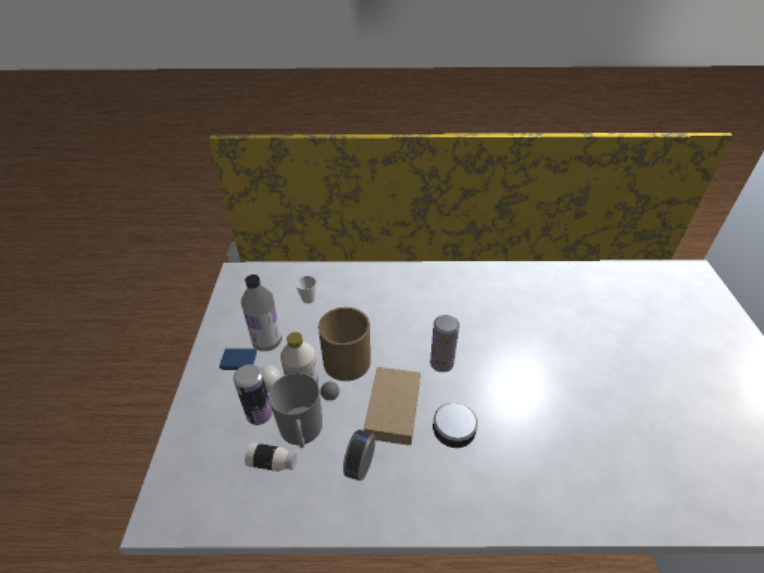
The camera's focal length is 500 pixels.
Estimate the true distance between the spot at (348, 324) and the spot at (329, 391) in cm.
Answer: 16 cm
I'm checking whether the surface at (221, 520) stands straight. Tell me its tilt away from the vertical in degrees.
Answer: 90°
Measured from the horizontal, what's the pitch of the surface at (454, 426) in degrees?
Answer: 0°
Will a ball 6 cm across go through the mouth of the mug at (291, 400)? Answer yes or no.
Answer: yes
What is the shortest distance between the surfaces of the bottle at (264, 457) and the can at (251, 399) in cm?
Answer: 5 cm
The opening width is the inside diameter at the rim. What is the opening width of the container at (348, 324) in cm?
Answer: 10 cm
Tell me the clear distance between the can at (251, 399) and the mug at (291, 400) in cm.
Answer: 2 cm
